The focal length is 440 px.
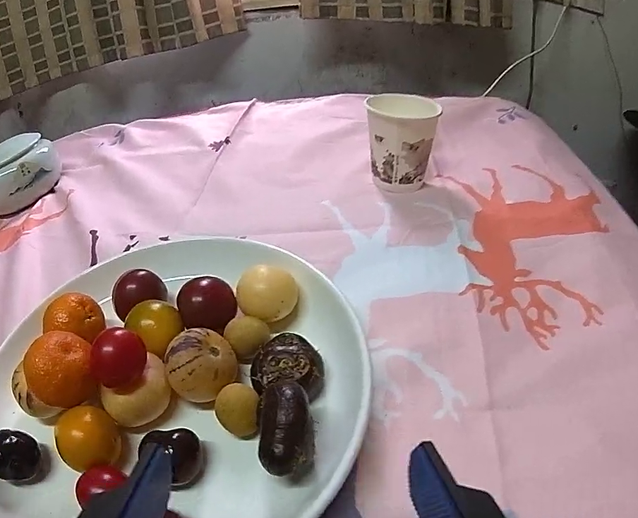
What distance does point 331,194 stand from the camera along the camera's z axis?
1.384ft

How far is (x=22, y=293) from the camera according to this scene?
0.335 meters

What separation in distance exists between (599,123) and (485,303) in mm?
1084

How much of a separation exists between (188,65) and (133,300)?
0.982 metres

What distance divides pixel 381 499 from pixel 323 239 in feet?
0.721

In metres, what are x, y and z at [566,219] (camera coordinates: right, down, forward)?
(0.222, -0.044, 0.346)

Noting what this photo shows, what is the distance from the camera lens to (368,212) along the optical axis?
0.387 metres

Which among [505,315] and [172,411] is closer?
[172,411]

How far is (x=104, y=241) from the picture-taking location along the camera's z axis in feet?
1.270

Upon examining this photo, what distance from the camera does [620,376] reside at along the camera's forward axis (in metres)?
0.219

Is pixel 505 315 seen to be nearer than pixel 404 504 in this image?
No

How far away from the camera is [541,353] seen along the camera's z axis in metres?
0.246

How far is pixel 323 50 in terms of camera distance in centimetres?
101.9

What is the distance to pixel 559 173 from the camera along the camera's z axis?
0.414 metres

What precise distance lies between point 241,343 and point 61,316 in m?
0.123

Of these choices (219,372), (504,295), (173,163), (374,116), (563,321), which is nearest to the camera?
(219,372)

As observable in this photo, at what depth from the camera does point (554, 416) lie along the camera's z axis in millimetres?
208

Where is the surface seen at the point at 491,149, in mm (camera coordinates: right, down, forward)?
(200, -134, 471)

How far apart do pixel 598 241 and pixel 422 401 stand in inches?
9.08

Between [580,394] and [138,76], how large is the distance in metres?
1.221

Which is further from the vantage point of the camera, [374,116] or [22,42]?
[22,42]

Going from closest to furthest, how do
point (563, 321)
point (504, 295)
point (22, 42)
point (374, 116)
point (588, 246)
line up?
1. point (563, 321)
2. point (504, 295)
3. point (588, 246)
4. point (374, 116)
5. point (22, 42)

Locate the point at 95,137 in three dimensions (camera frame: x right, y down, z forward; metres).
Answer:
(-0.379, -0.228, 0.668)
